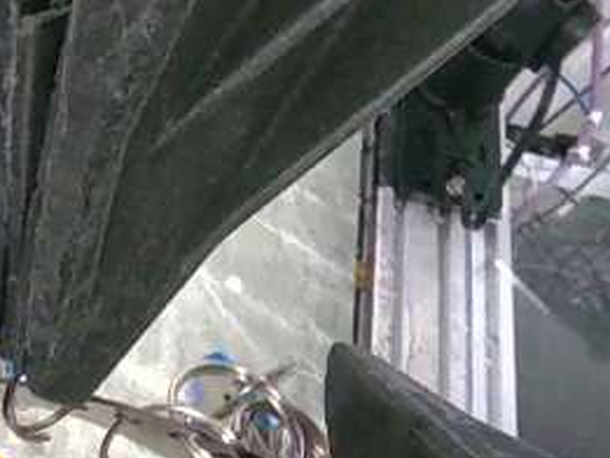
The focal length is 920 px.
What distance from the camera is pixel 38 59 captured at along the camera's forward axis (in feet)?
0.28

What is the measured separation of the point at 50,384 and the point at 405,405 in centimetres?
4.7

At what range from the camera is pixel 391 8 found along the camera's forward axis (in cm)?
11.4

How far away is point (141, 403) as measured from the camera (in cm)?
47.9

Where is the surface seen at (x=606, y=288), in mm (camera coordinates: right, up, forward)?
(200, -41, 667)

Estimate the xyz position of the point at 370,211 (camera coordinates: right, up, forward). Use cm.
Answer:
(3.9, 1.1, 59.7)

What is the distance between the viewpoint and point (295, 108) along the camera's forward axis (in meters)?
0.11

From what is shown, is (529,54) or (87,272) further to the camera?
(529,54)

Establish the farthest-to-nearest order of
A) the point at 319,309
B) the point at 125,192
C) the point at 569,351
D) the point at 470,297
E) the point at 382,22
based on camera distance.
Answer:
the point at 569,351, the point at 470,297, the point at 319,309, the point at 382,22, the point at 125,192

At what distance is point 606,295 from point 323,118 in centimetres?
58.8

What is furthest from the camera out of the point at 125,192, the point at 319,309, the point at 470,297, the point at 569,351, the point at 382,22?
the point at 569,351

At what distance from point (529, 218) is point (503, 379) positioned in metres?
0.15

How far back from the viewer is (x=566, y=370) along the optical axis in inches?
24.55

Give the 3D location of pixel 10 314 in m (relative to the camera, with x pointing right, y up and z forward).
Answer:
(-0.034, -0.010, 0.101)

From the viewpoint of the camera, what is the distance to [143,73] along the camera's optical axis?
80mm

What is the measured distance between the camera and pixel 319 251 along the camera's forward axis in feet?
1.85

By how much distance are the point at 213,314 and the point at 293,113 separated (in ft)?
1.36

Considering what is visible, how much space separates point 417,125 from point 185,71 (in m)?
0.54

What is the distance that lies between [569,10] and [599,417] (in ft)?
0.83

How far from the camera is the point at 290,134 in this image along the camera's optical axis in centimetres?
11.2

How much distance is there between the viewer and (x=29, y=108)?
8.7cm

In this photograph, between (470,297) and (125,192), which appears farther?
(470,297)

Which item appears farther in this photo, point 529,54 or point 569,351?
point 569,351
